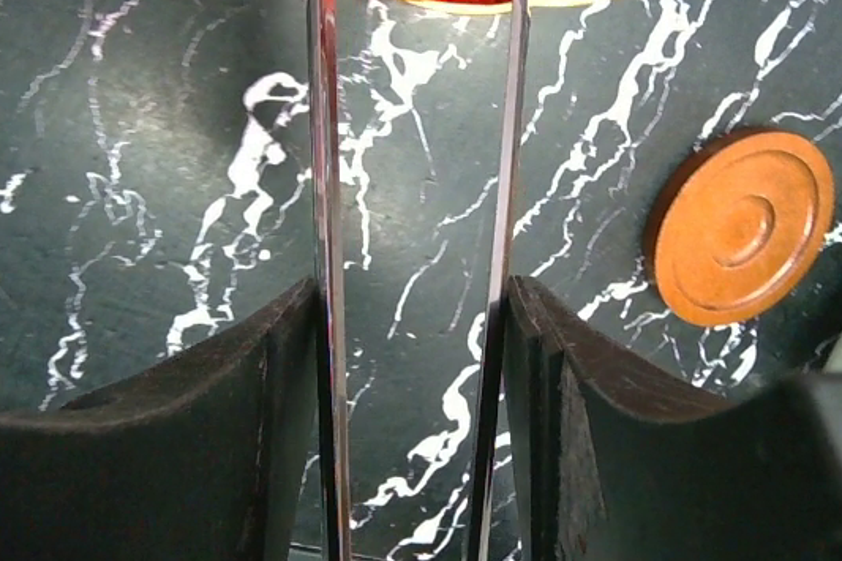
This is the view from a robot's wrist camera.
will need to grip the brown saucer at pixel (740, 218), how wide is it Roughly 4.3 in
